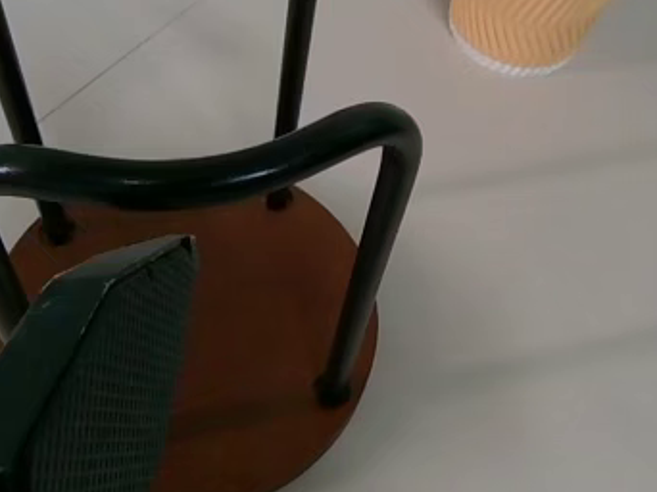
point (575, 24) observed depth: 28 cm.
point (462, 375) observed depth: 23 cm.
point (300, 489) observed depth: 21 cm.
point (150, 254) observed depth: 10 cm.
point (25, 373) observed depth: 7 cm.
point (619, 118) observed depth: 29 cm.
